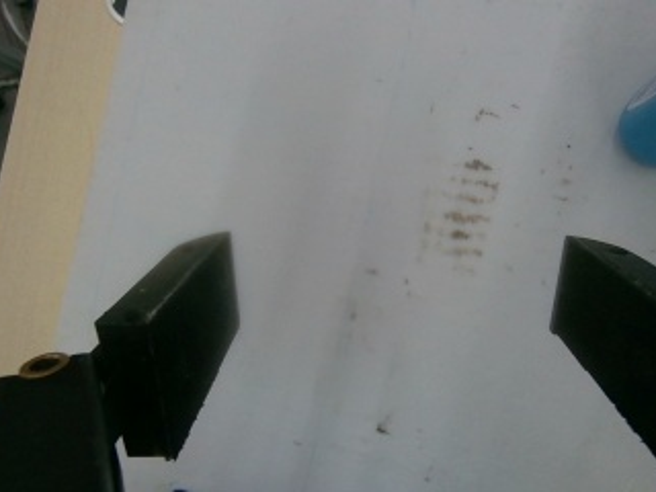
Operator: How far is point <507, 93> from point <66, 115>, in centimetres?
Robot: 32.4
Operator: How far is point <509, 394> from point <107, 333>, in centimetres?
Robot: 26.2
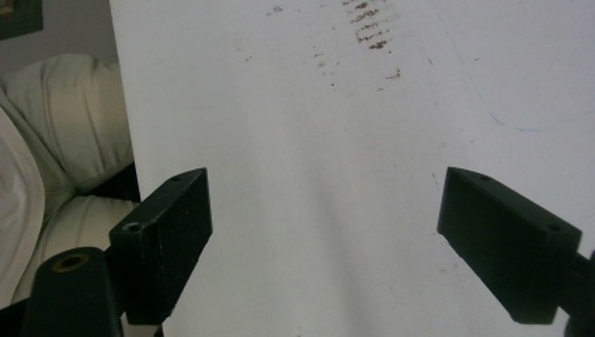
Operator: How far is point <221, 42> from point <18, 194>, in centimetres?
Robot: 30.2
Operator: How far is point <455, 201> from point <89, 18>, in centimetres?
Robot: 143.2
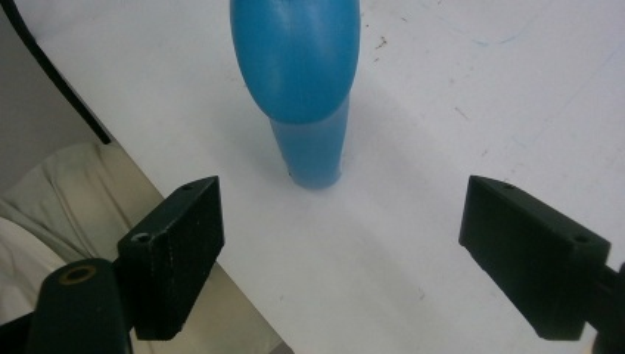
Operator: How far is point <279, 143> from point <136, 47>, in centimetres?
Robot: 23.1
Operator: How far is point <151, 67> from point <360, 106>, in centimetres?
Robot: 20.6
